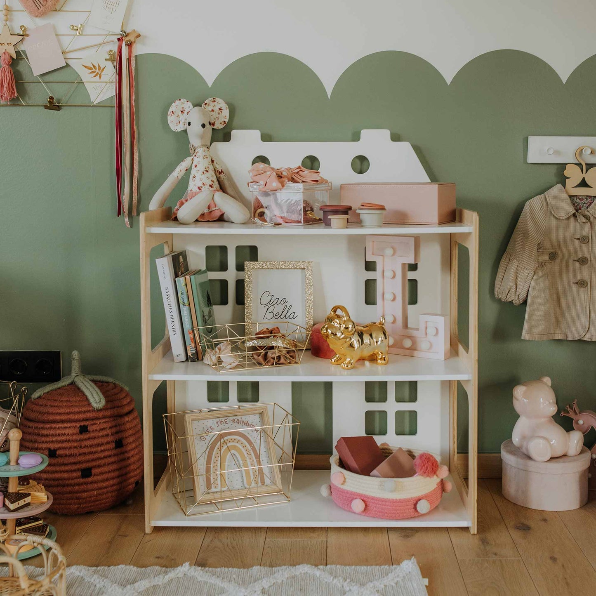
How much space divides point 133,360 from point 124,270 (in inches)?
11.1

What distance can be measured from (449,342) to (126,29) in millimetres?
1303

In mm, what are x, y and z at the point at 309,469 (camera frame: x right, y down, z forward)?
(37, 536, 2092)

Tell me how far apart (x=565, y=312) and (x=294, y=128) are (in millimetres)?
967

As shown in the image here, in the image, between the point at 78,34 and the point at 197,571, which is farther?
the point at 78,34

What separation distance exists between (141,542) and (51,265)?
0.87 metres

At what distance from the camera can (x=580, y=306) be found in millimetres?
1970

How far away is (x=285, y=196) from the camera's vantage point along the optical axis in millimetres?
1775

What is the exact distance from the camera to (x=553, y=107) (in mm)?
1938

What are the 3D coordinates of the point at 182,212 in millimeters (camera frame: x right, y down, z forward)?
(-310, -229, 1789)

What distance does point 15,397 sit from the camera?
6.28 ft

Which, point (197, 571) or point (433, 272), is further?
point (433, 272)

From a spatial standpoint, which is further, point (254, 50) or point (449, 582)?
point (254, 50)

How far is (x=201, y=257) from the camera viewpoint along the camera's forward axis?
6.66 feet

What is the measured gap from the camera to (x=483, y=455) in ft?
6.88

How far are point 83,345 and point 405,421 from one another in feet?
3.37

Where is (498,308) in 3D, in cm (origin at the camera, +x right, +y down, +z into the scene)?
(61, 3, 204)

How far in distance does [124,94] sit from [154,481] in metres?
1.17

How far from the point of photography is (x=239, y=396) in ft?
6.84

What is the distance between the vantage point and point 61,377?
208cm

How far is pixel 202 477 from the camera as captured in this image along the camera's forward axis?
187 cm
